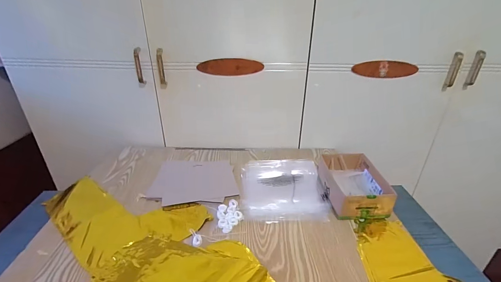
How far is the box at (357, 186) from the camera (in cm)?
64.7
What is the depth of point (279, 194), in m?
0.70
